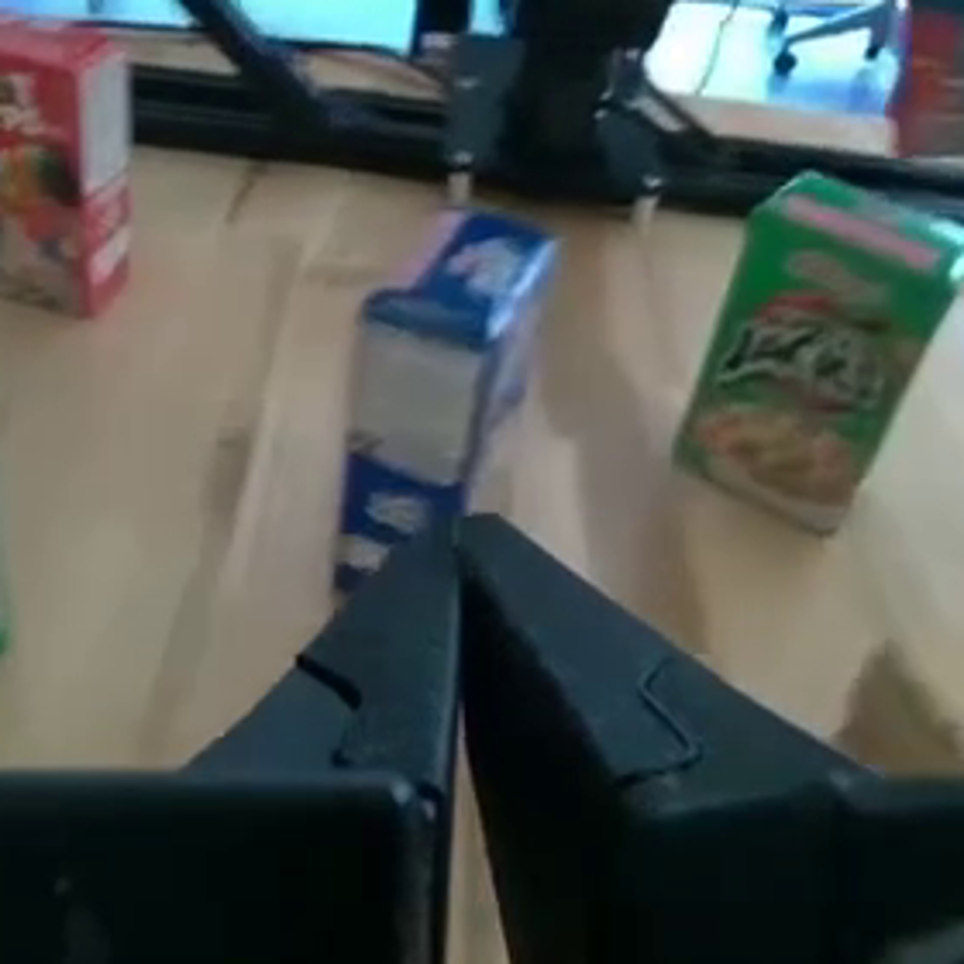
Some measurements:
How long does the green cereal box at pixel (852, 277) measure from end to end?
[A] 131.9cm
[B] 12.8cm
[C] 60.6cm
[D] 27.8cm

B

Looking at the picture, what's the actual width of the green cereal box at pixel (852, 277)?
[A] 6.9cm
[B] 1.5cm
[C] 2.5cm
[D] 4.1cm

A

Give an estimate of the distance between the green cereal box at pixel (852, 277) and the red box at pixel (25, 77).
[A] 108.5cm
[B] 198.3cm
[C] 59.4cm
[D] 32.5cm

D

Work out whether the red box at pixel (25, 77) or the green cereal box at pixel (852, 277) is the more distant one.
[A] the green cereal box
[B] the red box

B

